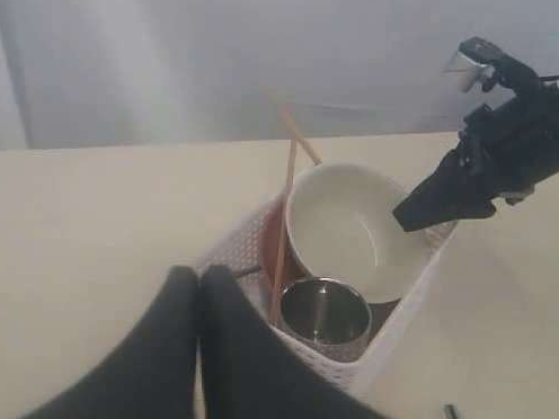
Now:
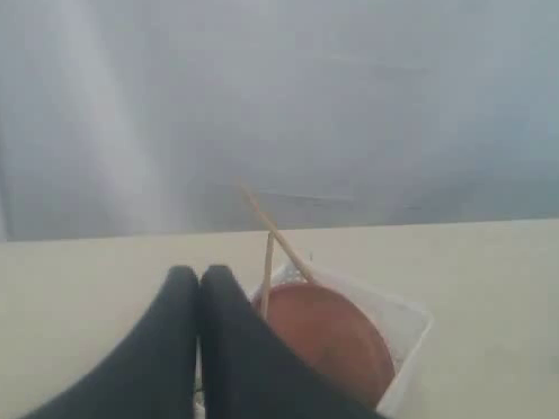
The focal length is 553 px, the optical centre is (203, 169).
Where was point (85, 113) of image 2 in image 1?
[99, 18]
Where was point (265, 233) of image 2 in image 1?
[287, 142]
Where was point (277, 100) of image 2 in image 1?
[302, 3]
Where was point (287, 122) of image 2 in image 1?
[312, 26]
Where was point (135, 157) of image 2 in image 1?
[153, 65]
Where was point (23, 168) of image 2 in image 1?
[38, 77]
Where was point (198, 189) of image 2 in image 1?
[218, 99]
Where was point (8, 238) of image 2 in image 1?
[28, 148]
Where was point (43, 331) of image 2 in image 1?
[65, 236]
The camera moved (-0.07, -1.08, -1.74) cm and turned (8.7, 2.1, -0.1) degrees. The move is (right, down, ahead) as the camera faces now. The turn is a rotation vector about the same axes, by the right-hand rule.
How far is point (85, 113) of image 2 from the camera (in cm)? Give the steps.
Match in image 1: (99, 18)
Lens distortion: small
Corrected for the turn = (99, 18) rotated by (-8.7, -2.1, 0.1) degrees = (81, 104)
Disparity in y = 104 - 113 = -9 px, too small to triangulate
Estimated depth ≈ 92.1 cm
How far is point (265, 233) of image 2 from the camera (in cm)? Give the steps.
Match in image 1: (287, 142)
Lens distortion: small
Corrected for the turn = (287, 142) rotated by (-8.7, -2.1, 0.1) degrees = (267, 226)
Disparity in y = 226 - 233 = -7 px, too small to triangulate
Estimated depth ≈ 80.0 cm
